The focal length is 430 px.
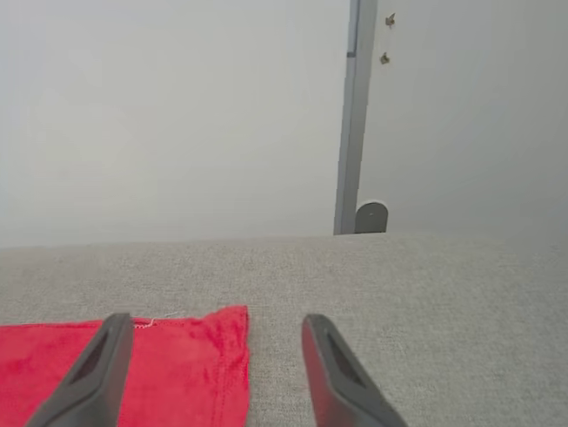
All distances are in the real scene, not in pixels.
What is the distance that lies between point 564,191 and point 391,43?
0.329 metres

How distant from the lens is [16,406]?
20.1 cm

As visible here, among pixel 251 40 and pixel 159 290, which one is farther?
pixel 251 40

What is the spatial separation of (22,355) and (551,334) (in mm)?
312

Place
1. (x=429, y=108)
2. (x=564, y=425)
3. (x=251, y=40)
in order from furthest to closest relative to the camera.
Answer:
(x=429, y=108) → (x=251, y=40) → (x=564, y=425)

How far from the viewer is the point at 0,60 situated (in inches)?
17.04

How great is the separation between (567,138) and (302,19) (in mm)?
399

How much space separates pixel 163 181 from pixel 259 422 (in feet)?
1.218

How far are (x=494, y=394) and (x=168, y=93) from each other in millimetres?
397

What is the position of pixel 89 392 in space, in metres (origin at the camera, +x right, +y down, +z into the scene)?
(-0.037, 0.035, 0.076)

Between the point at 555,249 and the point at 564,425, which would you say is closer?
the point at 564,425

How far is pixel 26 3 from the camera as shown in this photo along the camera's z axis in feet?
1.335

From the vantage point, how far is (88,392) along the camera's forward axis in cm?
7.6

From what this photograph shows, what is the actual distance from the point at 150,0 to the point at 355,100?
25.6cm

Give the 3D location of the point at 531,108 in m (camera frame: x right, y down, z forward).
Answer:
(0.302, -0.128, 0.595)

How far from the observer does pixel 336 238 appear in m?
0.361

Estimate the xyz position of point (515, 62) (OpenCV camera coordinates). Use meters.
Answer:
(0.268, -0.175, 0.565)

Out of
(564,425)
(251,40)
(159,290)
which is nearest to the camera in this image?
(564,425)

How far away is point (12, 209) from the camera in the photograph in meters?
0.528

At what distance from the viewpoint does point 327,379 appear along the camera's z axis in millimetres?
83

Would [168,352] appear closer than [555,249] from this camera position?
Yes

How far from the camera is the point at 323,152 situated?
51.2 cm

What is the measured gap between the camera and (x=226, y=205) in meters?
0.541
